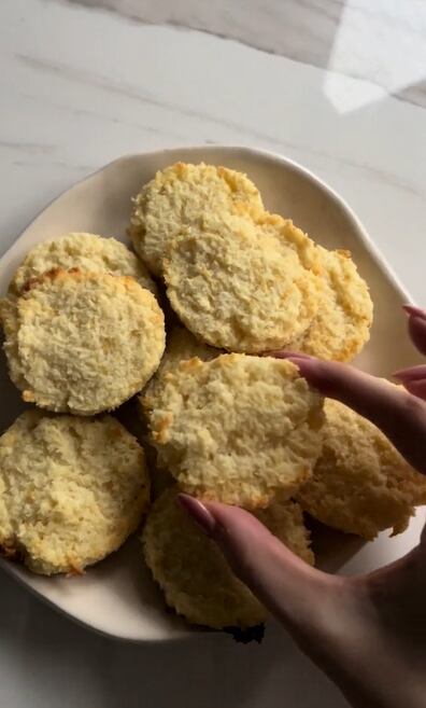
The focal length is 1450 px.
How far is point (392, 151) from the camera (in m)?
0.623
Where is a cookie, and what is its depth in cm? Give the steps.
Position in the image: (238, 428)
Edge pixels: (147, 415), (320, 441)
Span in the image = √((320 − 147)² + (441 − 415)²) = 175 px
Physical span ≈ 6.3 cm
Depth = focal length × physical span ÷ span in the image = 1450 × 6.3 ÷ 175 = 52.2 cm
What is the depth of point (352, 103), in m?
0.625
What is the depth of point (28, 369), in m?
0.542
